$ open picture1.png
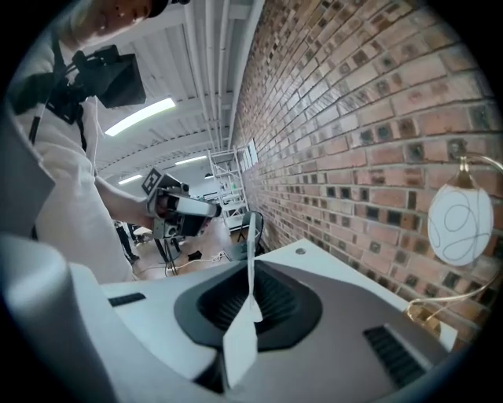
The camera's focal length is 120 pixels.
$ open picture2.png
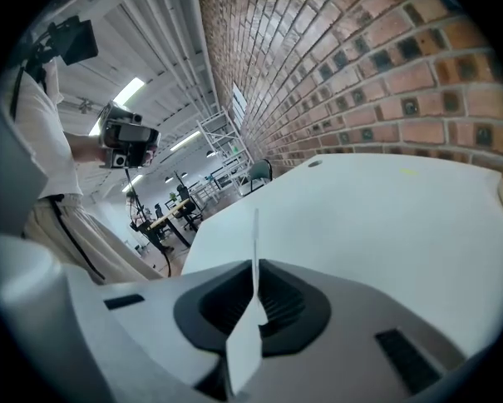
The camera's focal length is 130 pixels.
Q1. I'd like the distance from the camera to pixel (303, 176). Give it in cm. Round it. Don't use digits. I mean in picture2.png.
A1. thirty-nine centimetres

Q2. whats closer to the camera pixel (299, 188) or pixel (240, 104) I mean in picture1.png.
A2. pixel (299, 188)

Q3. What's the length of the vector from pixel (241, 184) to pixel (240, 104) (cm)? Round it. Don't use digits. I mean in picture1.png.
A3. one hundred sixty-two centimetres

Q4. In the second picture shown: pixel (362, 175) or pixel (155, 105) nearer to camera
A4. pixel (362, 175)

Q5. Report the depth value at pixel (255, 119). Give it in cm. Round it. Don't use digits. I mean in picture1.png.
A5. one hundred five centimetres

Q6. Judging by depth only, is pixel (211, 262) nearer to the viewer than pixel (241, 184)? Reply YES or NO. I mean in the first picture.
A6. YES

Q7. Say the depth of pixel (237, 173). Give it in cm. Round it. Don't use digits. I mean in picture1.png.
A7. two hundred seventy-seven centimetres

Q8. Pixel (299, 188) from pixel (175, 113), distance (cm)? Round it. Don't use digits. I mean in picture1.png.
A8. two hundred fifty-nine centimetres

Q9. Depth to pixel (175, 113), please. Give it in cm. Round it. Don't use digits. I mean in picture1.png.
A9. one hundred seventy-three centimetres

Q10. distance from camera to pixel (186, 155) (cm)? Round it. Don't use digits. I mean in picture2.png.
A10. three hundred eighty centimetres

